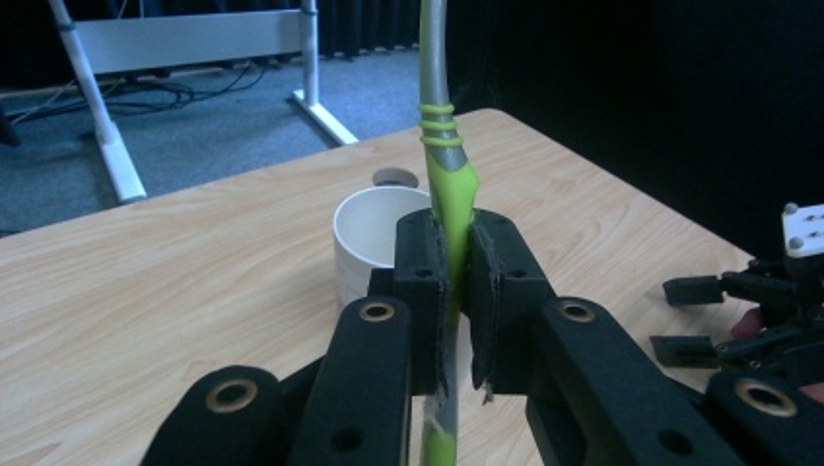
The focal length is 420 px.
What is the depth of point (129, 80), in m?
1.760
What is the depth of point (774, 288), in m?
0.303
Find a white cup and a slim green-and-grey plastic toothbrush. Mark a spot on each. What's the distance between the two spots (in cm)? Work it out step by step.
White cup: pixel (370, 212), depth ≈ 28.0 cm
Slim green-and-grey plastic toothbrush: pixel (449, 171), depth ≈ 9.6 cm
Gap across the image ≈ 3.6 cm
Depth gap = 28.0 - 9.6 = 18.4 cm
Straight-line distance = sqrt(gap across the image^2 + depth gap^2) = sqrt(3.6^2 + 18.4^2) = 18.7 cm
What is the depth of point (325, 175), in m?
0.448
